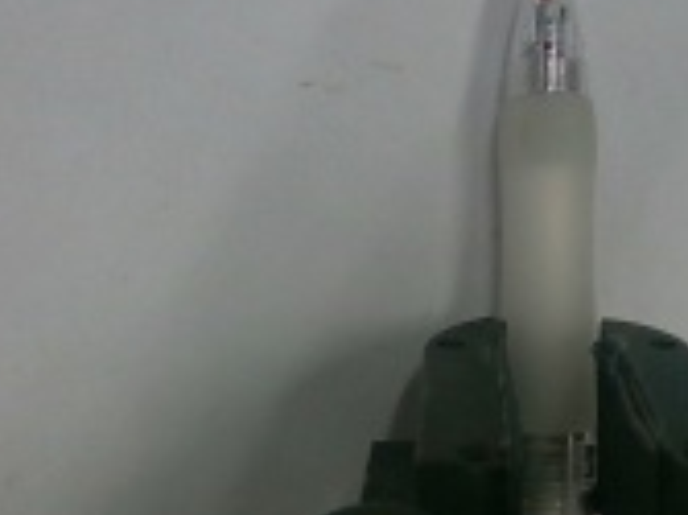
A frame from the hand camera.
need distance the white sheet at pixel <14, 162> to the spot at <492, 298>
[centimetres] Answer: ~5.1 centimetres.
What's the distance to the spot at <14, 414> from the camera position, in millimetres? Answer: ~97 millimetres.
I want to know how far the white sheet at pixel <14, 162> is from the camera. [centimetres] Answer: ~9.8 centimetres.
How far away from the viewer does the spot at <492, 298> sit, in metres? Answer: ~0.093 metres.
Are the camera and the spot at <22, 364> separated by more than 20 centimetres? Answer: No.
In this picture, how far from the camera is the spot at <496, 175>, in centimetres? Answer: ~9.9 centimetres.
